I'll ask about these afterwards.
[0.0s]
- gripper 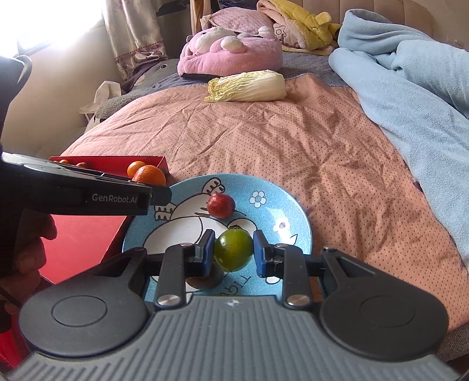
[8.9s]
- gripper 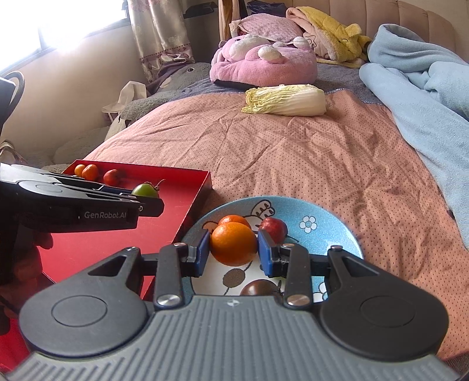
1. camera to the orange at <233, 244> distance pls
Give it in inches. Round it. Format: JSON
{"answer_in": 5}
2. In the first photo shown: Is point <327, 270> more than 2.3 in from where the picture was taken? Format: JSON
{"answer": true}
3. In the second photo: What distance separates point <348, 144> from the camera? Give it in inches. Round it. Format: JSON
{"answer_in": 15}
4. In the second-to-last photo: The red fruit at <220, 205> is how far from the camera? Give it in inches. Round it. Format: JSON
{"answer_in": 10}
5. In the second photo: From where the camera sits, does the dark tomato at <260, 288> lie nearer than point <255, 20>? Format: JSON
{"answer": true}
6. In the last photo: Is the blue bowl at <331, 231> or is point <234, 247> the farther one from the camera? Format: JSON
{"answer": "blue bowl at <331, 231>"}
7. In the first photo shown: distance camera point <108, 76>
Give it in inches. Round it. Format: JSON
{"answer_in": 53}
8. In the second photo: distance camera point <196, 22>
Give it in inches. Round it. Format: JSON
{"answer_in": 62}
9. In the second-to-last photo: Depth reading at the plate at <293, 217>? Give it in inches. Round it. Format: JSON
{"answer_in": 9}
